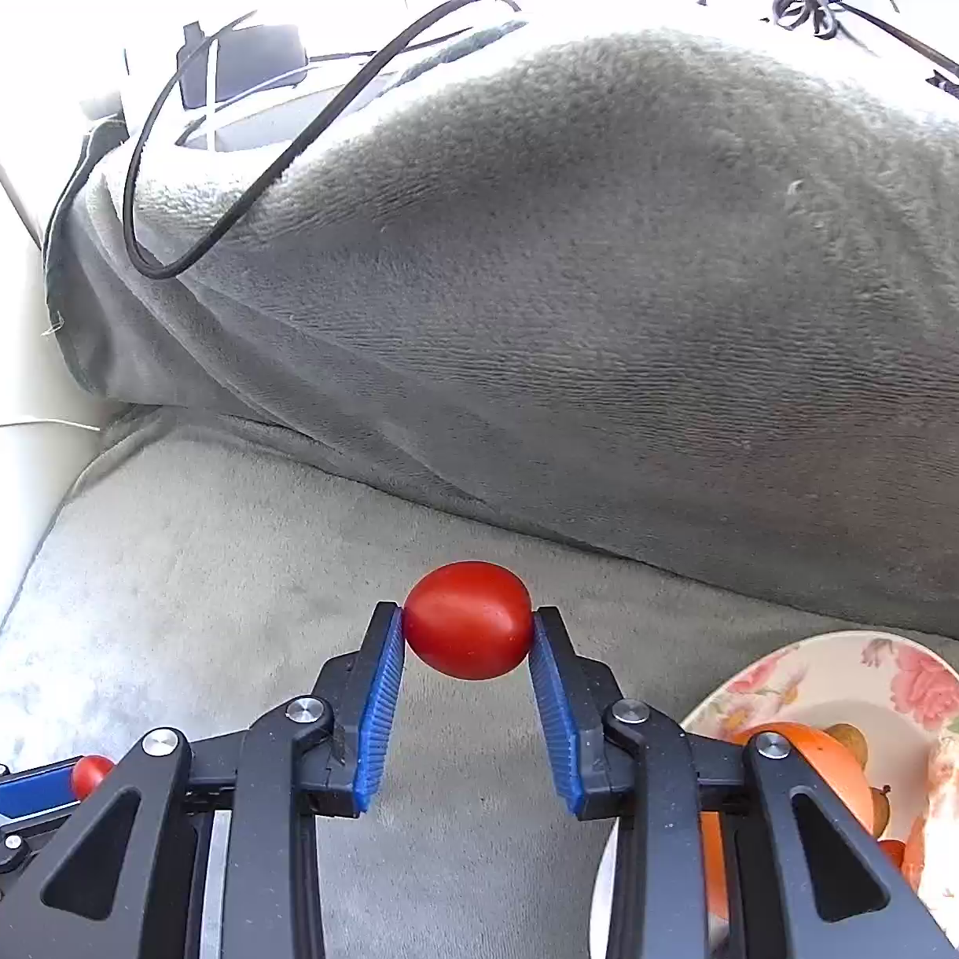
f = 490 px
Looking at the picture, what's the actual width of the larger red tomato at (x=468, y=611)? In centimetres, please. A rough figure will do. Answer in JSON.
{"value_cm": 3}
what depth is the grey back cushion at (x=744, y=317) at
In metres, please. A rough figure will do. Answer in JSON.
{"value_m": 0.08}
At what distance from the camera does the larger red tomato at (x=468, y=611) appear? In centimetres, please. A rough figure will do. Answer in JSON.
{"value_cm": 11}
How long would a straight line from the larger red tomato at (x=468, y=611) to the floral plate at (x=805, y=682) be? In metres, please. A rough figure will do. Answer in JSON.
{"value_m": 0.13}
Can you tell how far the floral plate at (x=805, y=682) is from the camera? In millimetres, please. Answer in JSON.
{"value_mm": 133}
